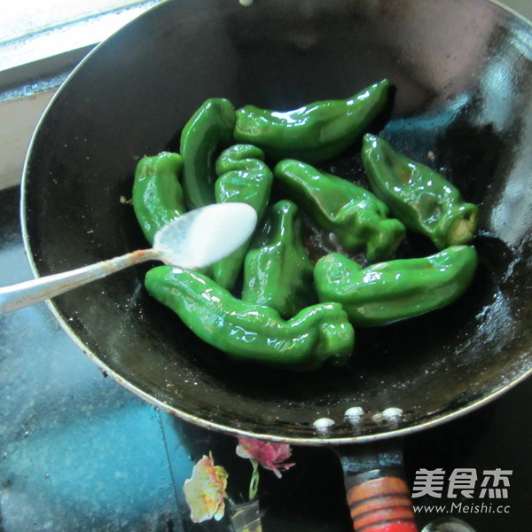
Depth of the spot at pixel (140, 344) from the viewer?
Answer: 47.7 cm
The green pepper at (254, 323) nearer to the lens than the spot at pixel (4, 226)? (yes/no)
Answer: yes
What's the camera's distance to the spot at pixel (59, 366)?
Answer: 57.2 cm
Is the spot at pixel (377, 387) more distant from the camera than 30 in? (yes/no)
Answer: no
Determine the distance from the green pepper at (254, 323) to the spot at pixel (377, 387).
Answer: 7.8 cm
